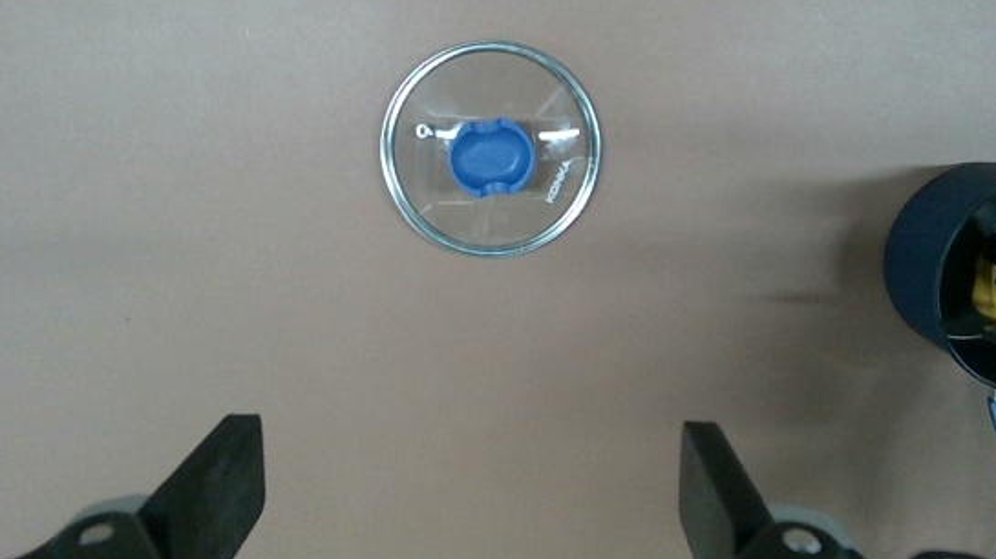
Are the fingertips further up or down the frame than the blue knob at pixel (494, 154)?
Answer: The fingertips are further down in the frame.
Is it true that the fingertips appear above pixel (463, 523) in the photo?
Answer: Yep.
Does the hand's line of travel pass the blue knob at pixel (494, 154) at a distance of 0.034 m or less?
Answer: nope
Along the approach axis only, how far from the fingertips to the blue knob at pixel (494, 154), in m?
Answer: That'd be 0.350 m.
